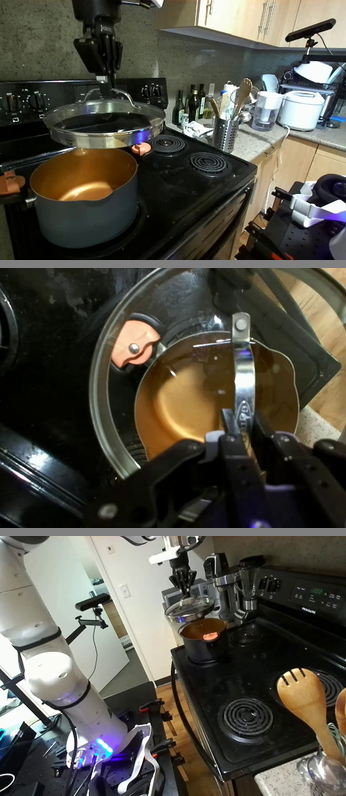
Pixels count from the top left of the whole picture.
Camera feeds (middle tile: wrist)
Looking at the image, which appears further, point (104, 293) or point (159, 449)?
point (104, 293)

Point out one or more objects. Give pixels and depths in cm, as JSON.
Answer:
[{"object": "arched metal handle", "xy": [244, 372], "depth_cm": 15.3}]

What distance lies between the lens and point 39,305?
0.474m

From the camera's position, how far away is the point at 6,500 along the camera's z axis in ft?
1.795

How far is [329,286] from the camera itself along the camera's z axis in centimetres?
17.6

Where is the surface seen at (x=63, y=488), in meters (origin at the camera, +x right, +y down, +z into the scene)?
(-0.227, 0.188, 0.573)

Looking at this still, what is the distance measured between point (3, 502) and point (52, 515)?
0.309 feet

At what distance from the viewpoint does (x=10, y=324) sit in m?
0.486

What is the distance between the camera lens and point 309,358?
44.4 cm

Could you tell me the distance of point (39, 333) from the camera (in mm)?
488

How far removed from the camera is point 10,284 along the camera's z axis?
0.469 meters

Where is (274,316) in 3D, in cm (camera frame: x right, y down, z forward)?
(16.9, -13.6, 43.0)

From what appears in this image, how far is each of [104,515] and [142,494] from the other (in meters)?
0.014

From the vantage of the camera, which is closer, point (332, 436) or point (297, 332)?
point (297, 332)

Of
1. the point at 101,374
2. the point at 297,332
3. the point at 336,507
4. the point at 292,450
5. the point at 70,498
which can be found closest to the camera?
the point at 336,507

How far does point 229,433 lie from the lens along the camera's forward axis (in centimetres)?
13.3

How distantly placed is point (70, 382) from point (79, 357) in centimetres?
5.1

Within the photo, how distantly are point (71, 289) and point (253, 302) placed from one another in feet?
1.003
